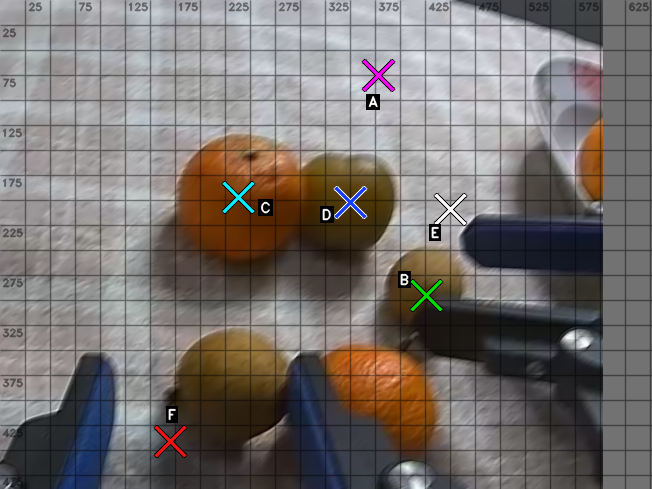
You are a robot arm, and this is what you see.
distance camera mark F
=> Around 134 mm
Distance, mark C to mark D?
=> Around 38 mm
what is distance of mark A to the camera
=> Around 272 mm
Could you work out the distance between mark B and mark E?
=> Around 68 mm
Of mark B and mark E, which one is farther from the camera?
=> Mark E
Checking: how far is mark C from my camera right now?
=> Around 161 mm
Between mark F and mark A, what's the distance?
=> Around 203 mm
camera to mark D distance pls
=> Around 180 mm
